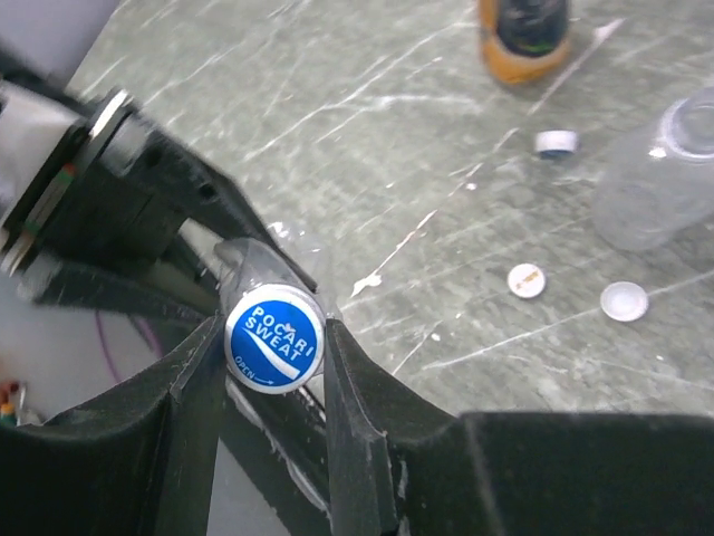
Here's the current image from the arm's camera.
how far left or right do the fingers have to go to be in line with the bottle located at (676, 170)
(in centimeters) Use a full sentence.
The off-center distance of the bottle located at (676, 170) from the gripper centerline is 18.9 cm right.
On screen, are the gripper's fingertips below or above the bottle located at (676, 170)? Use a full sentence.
The gripper's fingertips appear below the bottle located at (676, 170) in the image.
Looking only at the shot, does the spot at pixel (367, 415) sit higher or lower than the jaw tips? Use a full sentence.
In the shot, the spot at pixel (367, 415) appears lower than the jaw tips.
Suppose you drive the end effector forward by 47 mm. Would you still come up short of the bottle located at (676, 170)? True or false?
true
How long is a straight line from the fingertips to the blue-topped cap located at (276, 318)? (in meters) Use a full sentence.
Measured at the fingertips, my distance to the blue-topped cap located at (276, 318) is 0.016 m.
